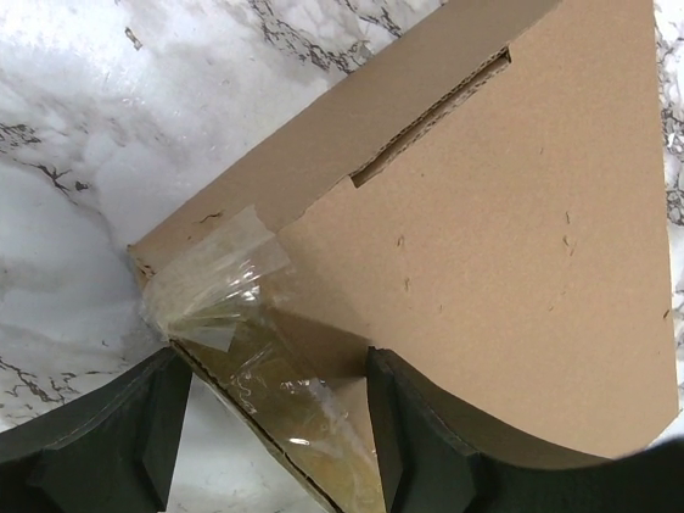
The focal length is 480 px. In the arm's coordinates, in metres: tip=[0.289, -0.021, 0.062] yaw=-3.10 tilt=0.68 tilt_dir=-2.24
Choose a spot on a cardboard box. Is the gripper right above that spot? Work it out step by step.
Cardboard box: pixel (460, 204)
Going straight down, the gripper lands at: (277, 358)
Error right in the picture ≈ 0.056 m
Error up in the picture ≈ 0.045 m
Picture right, in the arm's axes = (cos(yaw), sin(yaw)) = (cos(-3.10), sin(-3.10)) = (-0.999, -0.042)
Picture up, in the arm's axes = (-sin(yaw), cos(yaw)) = (0.042, -0.999)
Move = error right × picture right + error up × picture up = 0.056 × (-0.999, -0.042) + 0.045 × (0.042, -0.999) = (-0.054, -0.047) m
New position = tip + move = (0.289, -0.021) + (-0.054, -0.047) = (0.235, -0.068) m
Length of the move = √((-0.054)² + (-0.047)²) = 0.072 m
Lined up (within 0.02 m)? 0.072 ≥ 0.02, so no
